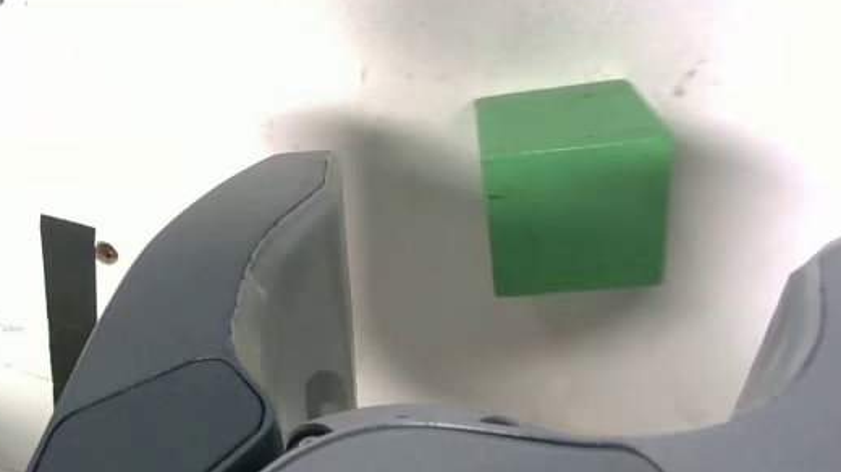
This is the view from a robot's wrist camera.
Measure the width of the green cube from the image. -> 39 mm
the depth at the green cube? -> 140 mm
